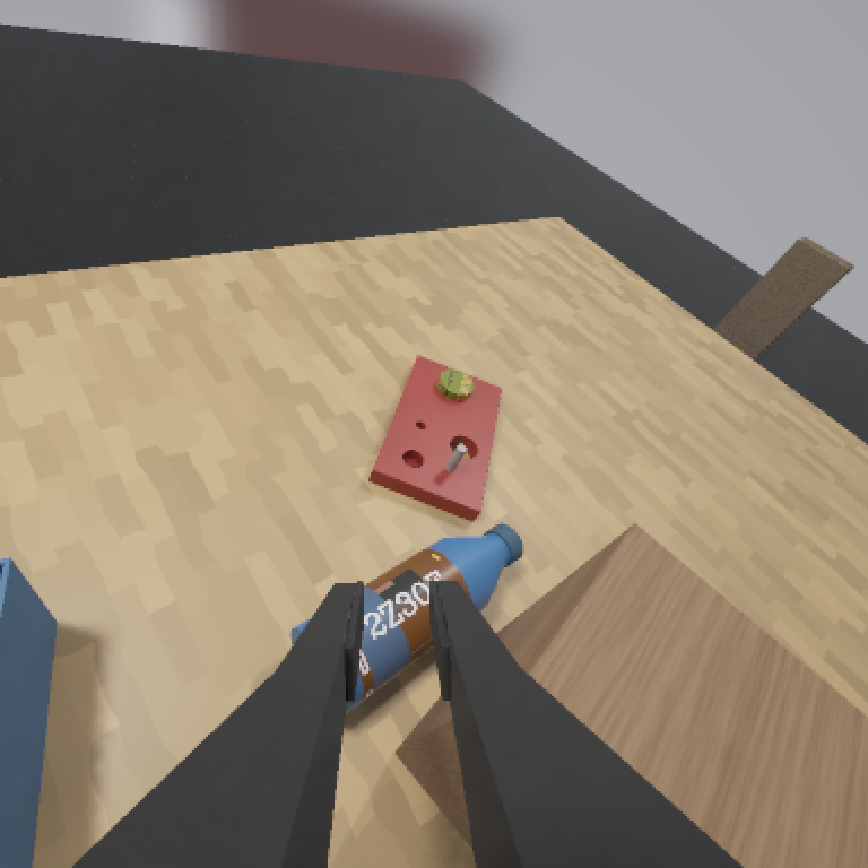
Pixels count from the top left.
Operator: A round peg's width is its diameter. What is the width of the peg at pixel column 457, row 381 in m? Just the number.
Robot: 0.04
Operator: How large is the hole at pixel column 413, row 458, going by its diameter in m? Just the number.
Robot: 0.02
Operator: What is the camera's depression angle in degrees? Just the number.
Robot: 45
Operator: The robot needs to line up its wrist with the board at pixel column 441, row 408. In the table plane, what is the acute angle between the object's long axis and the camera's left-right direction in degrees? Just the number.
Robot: 78
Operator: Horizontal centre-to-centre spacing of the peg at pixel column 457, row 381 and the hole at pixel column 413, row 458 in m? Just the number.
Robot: 0.11
